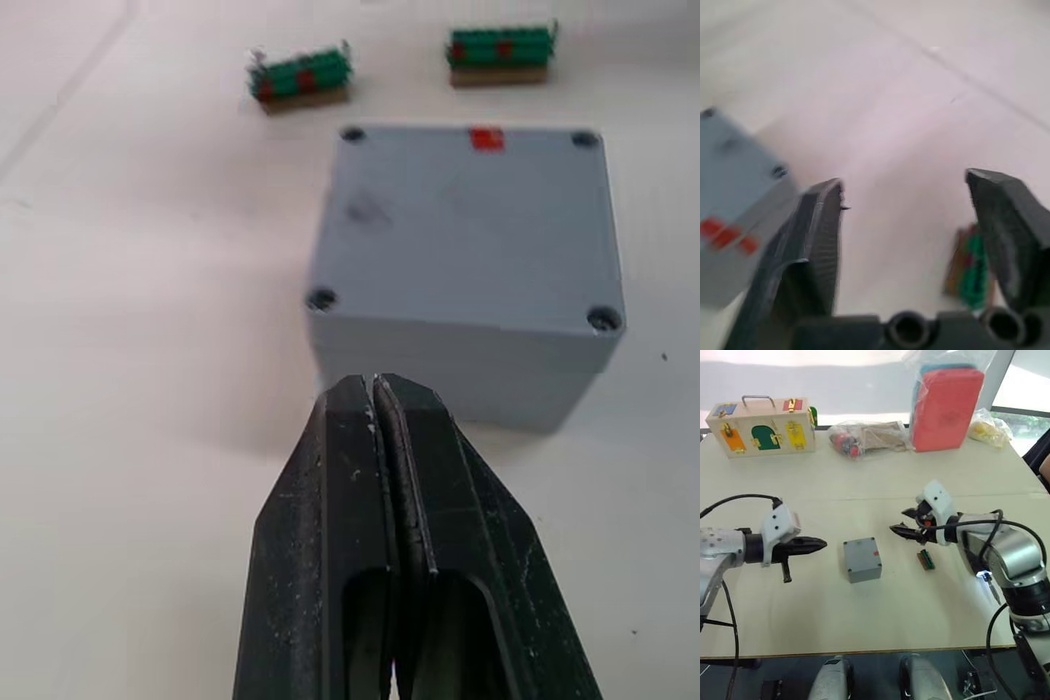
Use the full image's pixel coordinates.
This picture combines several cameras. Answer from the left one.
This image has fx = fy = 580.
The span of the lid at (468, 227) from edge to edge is 71 millimeters.
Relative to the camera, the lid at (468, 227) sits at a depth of 140 millimeters.
